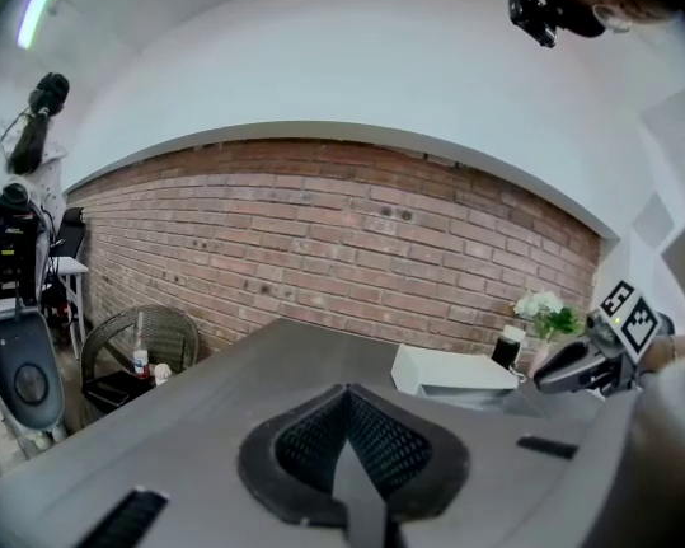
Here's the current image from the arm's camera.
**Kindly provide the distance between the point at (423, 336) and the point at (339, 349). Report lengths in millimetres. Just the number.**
317

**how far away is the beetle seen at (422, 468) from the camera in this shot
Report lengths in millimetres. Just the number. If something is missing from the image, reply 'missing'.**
missing

